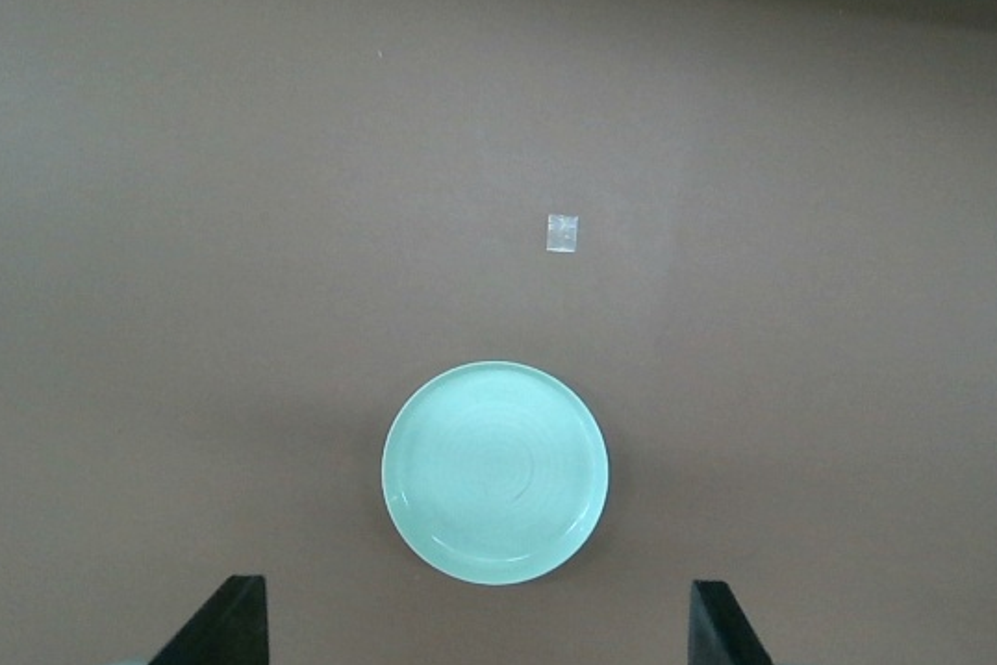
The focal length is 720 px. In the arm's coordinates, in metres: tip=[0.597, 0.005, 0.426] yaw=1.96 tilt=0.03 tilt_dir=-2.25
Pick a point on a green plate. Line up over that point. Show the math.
Green plate: pixel (493, 465)
Spot straight below the gripper: (522, 368)
Gap right in the image ≈ -0.026 m
Gap up in the image ≈ -0.082 m
Image right, in the arm's axes = (cos(yaw), sin(yaw)) = (cos(1.96), sin(1.96)) = (-0.379, 0.925)
Image up, in the arm's axes = (-sin(yaw), cos(yaw)) = (-0.925, -0.379)
Move = gap right * image right + gap up * image up = -0.026 * (-0.379, 0.925) + (-0.082) * (-0.925, -0.379) = (0.086, 0.007) m
Goal = tip + move = (0.597, 0.005) + (0.086, 0.007) = (0.683, 0.012) m
Length of the move = sqrt(0.086^2 + 0.007^2) = 0.086 m
Lined up before the move (within 0.02 m)? 0.086 >= 0.02, so no
